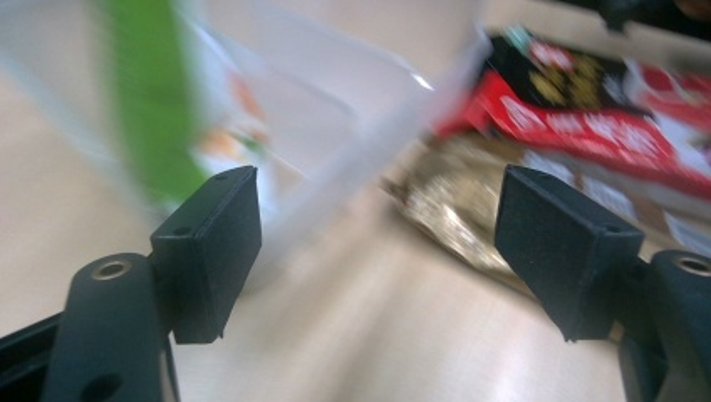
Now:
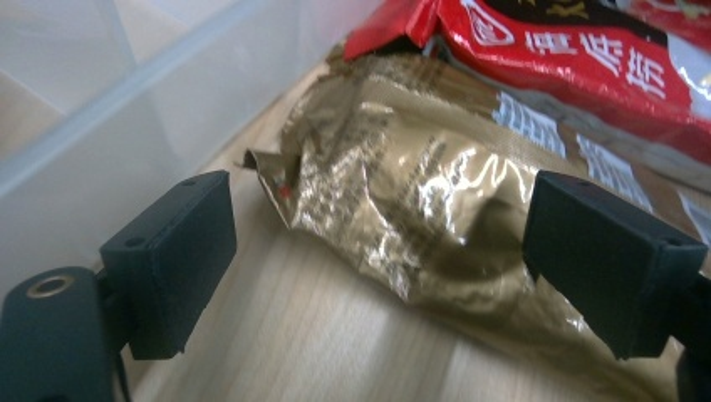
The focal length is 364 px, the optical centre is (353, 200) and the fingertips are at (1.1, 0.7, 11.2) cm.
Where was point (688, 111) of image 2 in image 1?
[676, 164]
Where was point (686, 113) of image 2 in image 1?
[674, 165]
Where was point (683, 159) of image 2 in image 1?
[679, 196]
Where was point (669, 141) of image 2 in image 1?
[663, 183]
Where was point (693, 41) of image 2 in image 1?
[690, 122]
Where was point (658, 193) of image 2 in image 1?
[647, 212]
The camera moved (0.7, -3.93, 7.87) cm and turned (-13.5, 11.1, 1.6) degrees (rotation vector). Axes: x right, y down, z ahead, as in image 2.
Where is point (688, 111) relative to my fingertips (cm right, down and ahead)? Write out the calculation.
Match in image 1: (676, 164)
Lens distortion: small
With the camera's turn undone = (676, 164) rotated by (13.5, -11.1, -1.6) degrees = (577, 77)
Disparity in x = 577 - 688 = -111 px
Pixels from centre = 577 - 353 = 224 px
Depth = (focal length * move right - pixels from centre * move ahead) / disparity = (364 * 0.7 - 224 * 7.87) / (-111) = (254.8 - 1762.88) / (-111) = -1508.08 / (-111) = 13.6 cm
Right of the camera = (x - centre x) * depth / focal length = (688 - 353) * 13.6 / 364 = 12.5 cm
Down from the camera = (y - centre y) * depth / focal length = (111 - 200) * 13.6 / 364 = -3.3 cm
From the fingertips = (right, down, depth) - fingertips = (12.5, -3.3, 13.6) - (1.1, 0.7, 11.2) = (11.4, -4.0, 2.4) cm
Between the fingers? no
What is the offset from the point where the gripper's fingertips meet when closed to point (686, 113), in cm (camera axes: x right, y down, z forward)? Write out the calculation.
Match in image 1: (674, 165)
Lens distortion: small
With the camera's turn undone = (674, 165) rotated by (13.5, -11.1, -1.6) degrees = (576, 78)
Disparity in x = 576 - 686 = -110 px
Pixels from centre = 576 - 353 = 223 px
Depth = (focal length * move right - pixels from centre * move ahead) / disparity = (364 * 0.7 - 223 * 7.87) / (-110) = (254.8 - 1755.01) / (-110) = -1500.21 / (-110) = 13.6 cm
Right of the camera: about 12.6 cm
Down from the camera: about -3.3 cm
From the fingertips = (right, down, depth) - fingertips = (12.6, -3.3, 13.6) - (1.1, 0.7, 11.2) = (11.5, -4.0, 2.4) cm
Between the fingers? no
